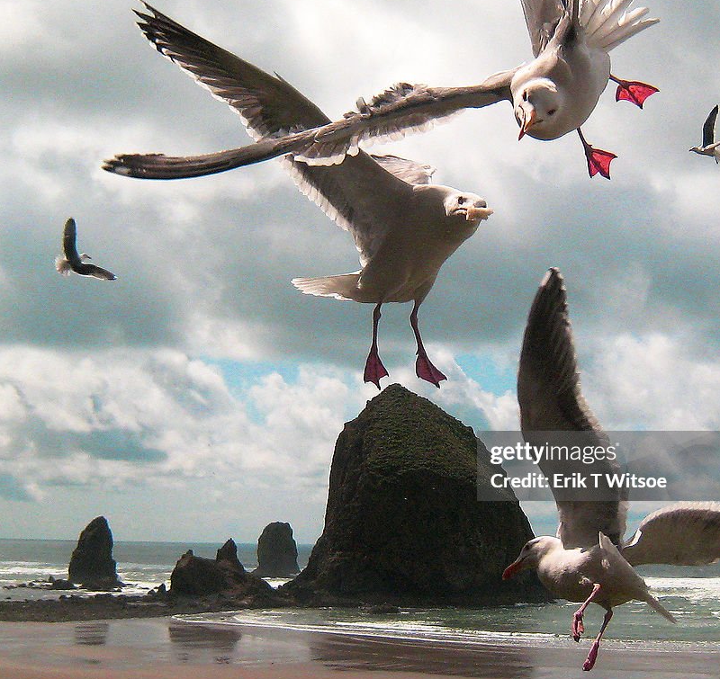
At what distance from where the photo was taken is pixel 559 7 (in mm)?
4302

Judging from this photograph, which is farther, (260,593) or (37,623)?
(260,593)

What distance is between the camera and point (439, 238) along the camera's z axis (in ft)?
15.4

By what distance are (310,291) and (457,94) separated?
6.43 feet

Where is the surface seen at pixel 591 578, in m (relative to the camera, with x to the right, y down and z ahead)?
(0.72, 0.75, 3.08)

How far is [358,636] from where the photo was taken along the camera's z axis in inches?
862

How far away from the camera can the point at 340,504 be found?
1257 inches

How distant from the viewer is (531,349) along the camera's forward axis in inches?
123

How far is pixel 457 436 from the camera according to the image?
3287 cm

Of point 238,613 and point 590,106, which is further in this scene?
point 238,613

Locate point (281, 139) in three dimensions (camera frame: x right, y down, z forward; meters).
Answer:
(-0.32, -0.81, 4.01)

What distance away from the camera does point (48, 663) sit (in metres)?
17.0

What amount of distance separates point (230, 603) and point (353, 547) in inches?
171

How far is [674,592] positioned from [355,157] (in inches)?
1334

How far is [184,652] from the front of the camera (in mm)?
18997

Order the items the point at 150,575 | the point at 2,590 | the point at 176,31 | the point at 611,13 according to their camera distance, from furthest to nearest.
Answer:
the point at 150,575 → the point at 2,590 → the point at 176,31 → the point at 611,13

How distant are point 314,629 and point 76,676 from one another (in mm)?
8968

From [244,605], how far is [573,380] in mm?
26939

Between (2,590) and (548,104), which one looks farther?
(2,590)

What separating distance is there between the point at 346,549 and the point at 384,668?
553 inches

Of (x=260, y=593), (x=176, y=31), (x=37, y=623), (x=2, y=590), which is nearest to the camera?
(x=176, y=31)

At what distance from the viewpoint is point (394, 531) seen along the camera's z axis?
30616mm

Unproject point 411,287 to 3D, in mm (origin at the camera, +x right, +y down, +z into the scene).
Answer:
(261, -263, 4975)
